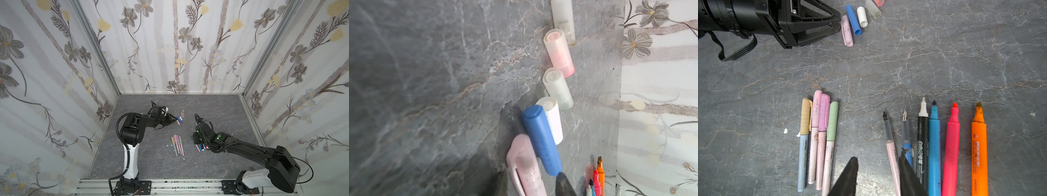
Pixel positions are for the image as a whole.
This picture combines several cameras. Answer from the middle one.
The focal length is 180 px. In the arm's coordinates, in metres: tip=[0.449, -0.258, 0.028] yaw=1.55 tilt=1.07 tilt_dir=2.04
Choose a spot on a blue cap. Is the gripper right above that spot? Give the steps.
Blue cap: pixel (540, 138)
Going straight down, the gripper lands at: (519, 175)
Gap right in the image ≈ 0.014 m
Gap up in the image ≈ 0.016 m
Image right, in the arm's axes = (cos(yaw), sin(yaw)) = (cos(1.55), sin(1.55)) = (0.021, 1.000)
Image up, in the arm's axes = (-sin(yaw), cos(yaw)) = (-1.000, 0.021)
Move = gap right · image right + gap up · image up = 0.014 · (0.021, 1.000) + 0.016 · (-1.000, 0.021) = (-0.016, 0.014) m
Goal = tip + move = (0.449, -0.258) + (-0.016, 0.014) = (0.433, -0.244) m
Length of the move = √((-0.016)² + 0.014²) = 0.021 m
Lined up (within 0.02 m)? 0.021 ≥ 0.02, so no
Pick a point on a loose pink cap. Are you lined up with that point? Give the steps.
Loose pink cap: pixel (527, 176)
Going straight down, the gripper lands at: (519, 175)
Gap right in the image ≈ 0.006 m
Gap up in the image ≈ -0.003 m
Image right, in the arm's axes = (cos(yaw), sin(yaw)) = (cos(1.55), sin(1.55)) = (0.021, 1.000)
Image up, in the arm's axes = (-sin(yaw), cos(yaw)) = (-1.000, 0.021)
Move = gap right · image right + gap up · image up = 0.006 · (0.021, 1.000) + (-0.003) · (-1.000, 0.021) = (0.003, 0.006) m
Goal = tip + move = (0.449, -0.258) + (0.003, 0.006) = (0.452, -0.252) m
Length of the move = √(0.003² + 0.006²) = 0.007 m
Lined up (within 0.02 m)? 0.007 < 0.02, so yes
